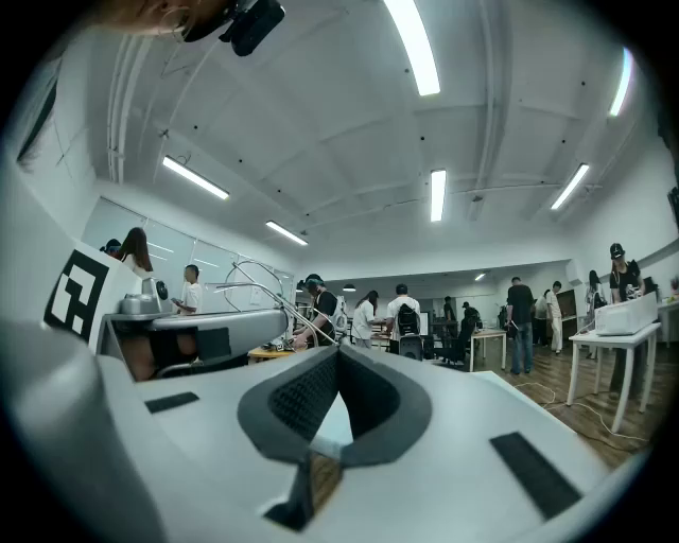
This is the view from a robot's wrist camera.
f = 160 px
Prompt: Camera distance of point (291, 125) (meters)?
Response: around 1.89 metres

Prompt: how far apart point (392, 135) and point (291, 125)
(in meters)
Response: around 1.53 metres

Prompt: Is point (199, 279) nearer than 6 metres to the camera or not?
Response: yes

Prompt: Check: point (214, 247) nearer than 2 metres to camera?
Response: no

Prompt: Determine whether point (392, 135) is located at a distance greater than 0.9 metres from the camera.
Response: yes

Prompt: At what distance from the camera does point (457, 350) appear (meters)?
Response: around 2.30 metres

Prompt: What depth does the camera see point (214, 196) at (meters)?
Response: around 3.03 metres

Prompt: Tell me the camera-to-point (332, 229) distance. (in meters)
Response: around 4.79 metres

